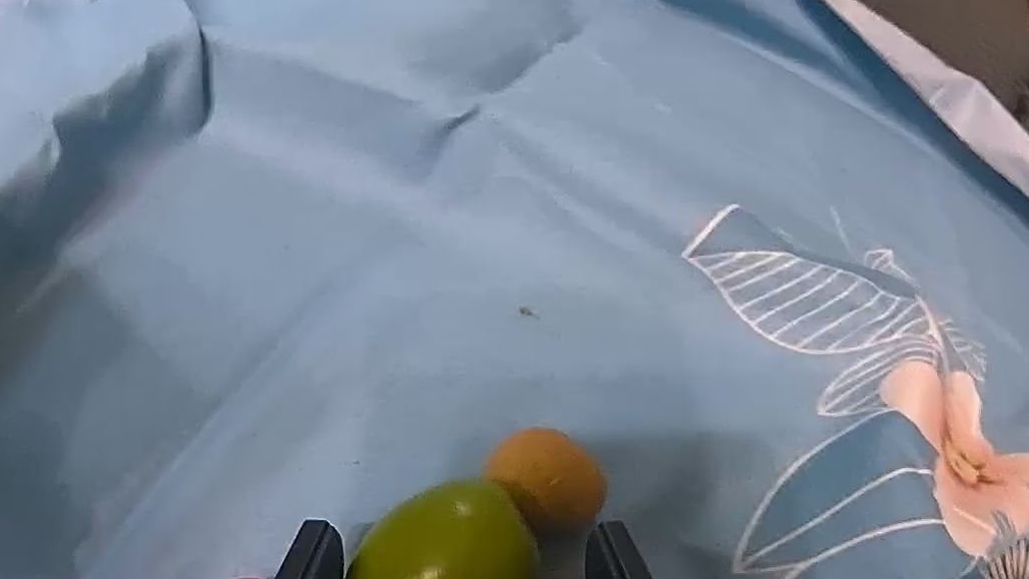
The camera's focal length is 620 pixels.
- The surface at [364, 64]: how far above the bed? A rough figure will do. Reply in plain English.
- Relative to the bed, the height of the surface at [364, 64] is 3 cm.
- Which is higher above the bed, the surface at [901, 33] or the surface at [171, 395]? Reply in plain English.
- The one that's higher is the surface at [901, 33].
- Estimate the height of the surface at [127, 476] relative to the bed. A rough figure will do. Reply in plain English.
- The surface at [127, 476] is 0 cm above the bed.
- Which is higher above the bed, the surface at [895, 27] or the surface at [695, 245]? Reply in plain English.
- Of the surface at [895, 27] and the surface at [695, 245], the surface at [895, 27] is higher.
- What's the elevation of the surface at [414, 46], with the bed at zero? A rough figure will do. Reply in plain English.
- Relative to the bed, the height of the surface at [414, 46] is 3 cm.
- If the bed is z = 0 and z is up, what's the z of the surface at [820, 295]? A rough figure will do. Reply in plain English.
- Measured up from the bed, the surface at [820, 295] is at 2 cm.
